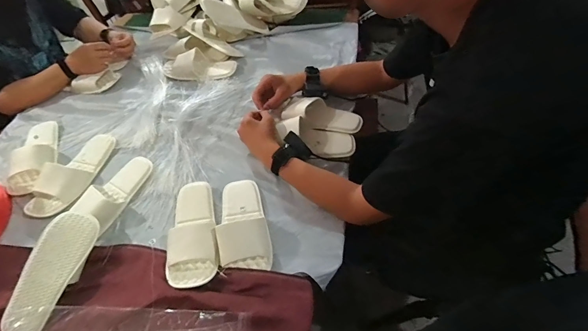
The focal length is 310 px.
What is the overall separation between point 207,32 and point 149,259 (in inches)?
29.62

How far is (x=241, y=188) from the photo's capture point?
2.230 feet

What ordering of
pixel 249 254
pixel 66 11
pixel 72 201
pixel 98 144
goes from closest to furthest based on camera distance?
pixel 249 254 < pixel 72 201 < pixel 98 144 < pixel 66 11

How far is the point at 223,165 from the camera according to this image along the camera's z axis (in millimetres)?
736

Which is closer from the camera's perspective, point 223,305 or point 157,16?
point 223,305

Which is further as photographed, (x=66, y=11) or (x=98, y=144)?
(x=66, y=11)

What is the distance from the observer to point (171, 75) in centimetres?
91.6

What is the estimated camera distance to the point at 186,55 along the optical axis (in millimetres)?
927

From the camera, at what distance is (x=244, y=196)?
0.667m

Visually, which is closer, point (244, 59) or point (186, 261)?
point (186, 261)

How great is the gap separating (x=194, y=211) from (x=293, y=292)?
264mm

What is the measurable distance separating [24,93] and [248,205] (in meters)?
0.800

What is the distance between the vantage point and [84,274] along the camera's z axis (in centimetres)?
58.9

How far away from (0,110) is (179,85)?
528 millimetres

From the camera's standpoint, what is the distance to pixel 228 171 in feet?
2.374

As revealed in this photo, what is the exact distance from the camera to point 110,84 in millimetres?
927

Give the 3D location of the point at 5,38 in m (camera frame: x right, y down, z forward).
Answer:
(-0.864, -0.381, 0.937)

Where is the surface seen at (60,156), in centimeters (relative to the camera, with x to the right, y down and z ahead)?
(-58.3, -2.3, 78.1)

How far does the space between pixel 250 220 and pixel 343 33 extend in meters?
0.689

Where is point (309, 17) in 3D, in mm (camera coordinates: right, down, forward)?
(51, -499, 1053)

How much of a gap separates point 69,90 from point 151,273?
26.94 inches

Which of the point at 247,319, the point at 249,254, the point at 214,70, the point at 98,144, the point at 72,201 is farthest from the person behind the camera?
the point at 214,70

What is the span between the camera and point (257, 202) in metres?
0.659
